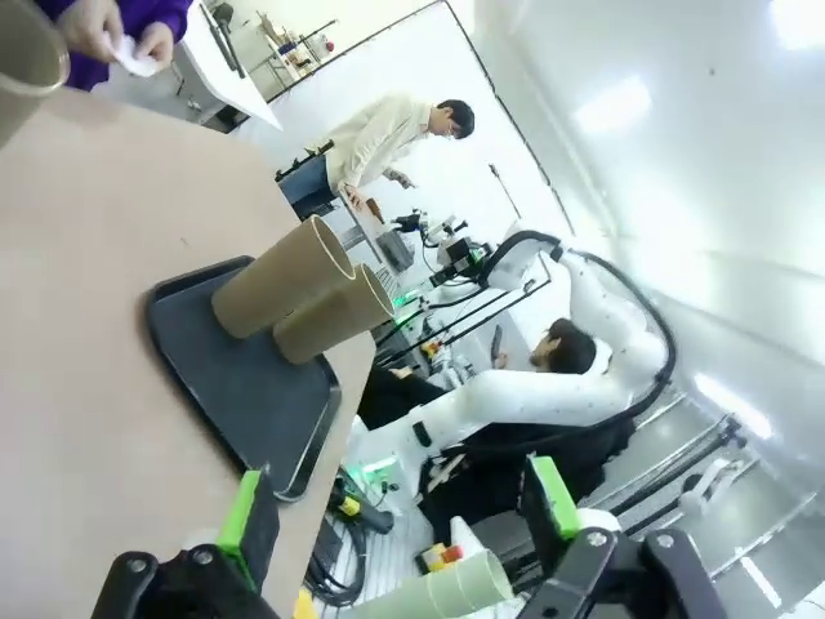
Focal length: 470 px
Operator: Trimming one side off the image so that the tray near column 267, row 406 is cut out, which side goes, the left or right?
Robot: Left.
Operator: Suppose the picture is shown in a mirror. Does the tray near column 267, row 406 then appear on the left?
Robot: No.
